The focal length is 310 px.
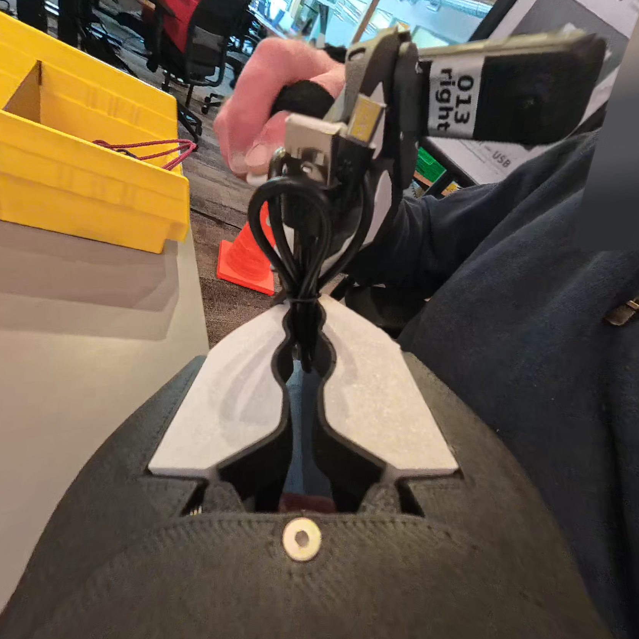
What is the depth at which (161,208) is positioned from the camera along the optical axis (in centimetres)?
29.5

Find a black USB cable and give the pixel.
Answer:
(286, 228)

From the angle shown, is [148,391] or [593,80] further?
[148,391]

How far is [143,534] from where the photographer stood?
1.99 inches

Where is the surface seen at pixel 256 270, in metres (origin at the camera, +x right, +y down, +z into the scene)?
(-0.314, -0.236, 1.502)

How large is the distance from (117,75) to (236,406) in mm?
475

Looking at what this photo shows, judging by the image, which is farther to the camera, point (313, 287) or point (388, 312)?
point (388, 312)

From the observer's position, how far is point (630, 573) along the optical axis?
16.5cm

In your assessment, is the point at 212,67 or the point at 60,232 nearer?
the point at 60,232

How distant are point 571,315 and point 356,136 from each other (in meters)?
0.22

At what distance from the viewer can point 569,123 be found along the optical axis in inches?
6.33

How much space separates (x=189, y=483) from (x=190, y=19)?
7.943 feet

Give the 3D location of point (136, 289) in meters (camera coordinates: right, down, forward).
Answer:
(-0.180, -0.029, 0.294)

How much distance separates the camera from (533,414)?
0.689 feet

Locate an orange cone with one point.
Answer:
(251, 252)

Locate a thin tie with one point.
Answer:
(300, 301)

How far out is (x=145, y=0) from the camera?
120.0 cm

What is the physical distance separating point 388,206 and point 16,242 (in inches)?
12.36

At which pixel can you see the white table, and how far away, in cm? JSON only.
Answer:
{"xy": [36, 395], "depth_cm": 19.4}

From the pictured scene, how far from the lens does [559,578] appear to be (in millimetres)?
49

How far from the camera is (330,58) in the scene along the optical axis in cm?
17.6
